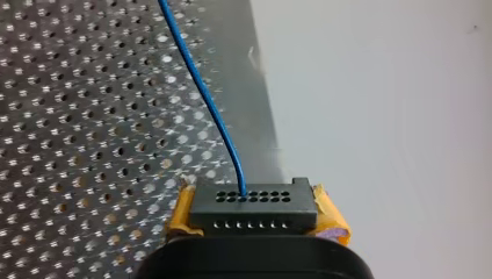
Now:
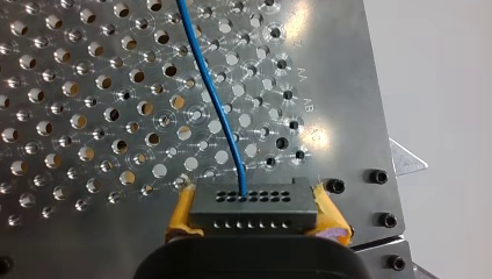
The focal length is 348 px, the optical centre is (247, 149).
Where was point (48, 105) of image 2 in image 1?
[69, 214]
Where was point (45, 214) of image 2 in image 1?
out of view
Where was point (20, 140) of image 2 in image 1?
[50, 237]
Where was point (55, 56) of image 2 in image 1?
[75, 182]
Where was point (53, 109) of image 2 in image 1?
[73, 216]
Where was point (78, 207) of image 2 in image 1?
out of view
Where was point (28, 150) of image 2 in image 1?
[55, 244]
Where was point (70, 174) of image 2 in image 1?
[82, 259]
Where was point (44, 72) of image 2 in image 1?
[67, 193]
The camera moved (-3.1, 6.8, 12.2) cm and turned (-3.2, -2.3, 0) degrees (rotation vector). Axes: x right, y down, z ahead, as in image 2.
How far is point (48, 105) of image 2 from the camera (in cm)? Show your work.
Same point in image 1: (69, 214)
Lens distortion: small
Corrected for the turn = (69, 214) rotated by (3.2, 2.3, 0) degrees = (88, 193)
Shift in y = 193 - 105 = 88 px
Pixels from centre = 193 - 149 = 44 px
Depth = (focal length * move down - pixels from centre * move ahead) / shift = (348 * 6.8 - 44 * 12.2) / 88 = (2366.4 - 536.8) / 88 = 1829.6 / 88 = 20.8 cm
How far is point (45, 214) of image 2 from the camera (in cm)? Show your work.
Same point in image 1: out of view, so can't triangulate
Estimated depth ~ 21.3 cm
